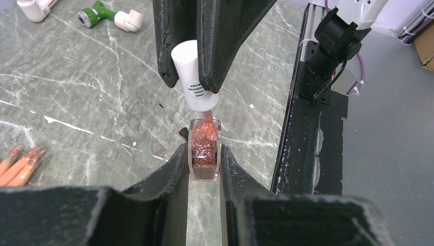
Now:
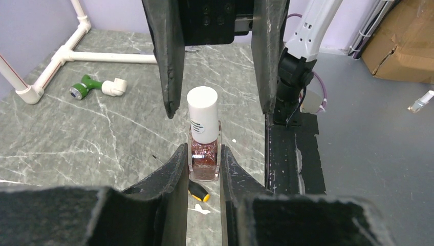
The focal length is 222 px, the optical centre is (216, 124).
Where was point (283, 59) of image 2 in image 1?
[328, 23]
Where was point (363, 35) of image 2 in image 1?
[426, 15]
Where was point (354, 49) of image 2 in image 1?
[408, 32]
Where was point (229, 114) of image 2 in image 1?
[251, 76]
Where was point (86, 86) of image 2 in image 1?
[97, 13]
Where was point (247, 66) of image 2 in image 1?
[281, 28]
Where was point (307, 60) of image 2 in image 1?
[358, 28]
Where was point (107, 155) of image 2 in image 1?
[110, 93]
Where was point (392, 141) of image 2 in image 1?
[427, 143]
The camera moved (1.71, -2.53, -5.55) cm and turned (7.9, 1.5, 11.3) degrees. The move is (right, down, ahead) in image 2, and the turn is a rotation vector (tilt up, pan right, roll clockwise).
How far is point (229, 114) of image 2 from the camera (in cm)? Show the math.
Same point in image 1: (251, 76)
Lens distortion: small
Corrected for the turn = (251, 76) rotated by (-7.9, -1.5, -11.3) degrees = (238, 102)
Parallax in y = 102 - 114 = -12 px
Pixels from centre = 102 - 124 = -22 px
Depth = (focal length * move down - pixels from centre * move ahead) / parallax = (222 * (-2.53) - (-22) * (-5.55)) / (-12) = (-561.66 - 122.1) / (-12) = -683.76 / (-12) = 57.0 cm
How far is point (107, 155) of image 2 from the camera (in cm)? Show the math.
Same point in image 1: (110, 93)
Lens distortion: small
Corrected for the turn = (110, 93) rotated by (-7.9, -1.5, -11.3) degrees = (102, 146)
Parallax in y = 146 - 155 = -9 px, too small to triangulate
Estimated depth ≈ 49.4 cm
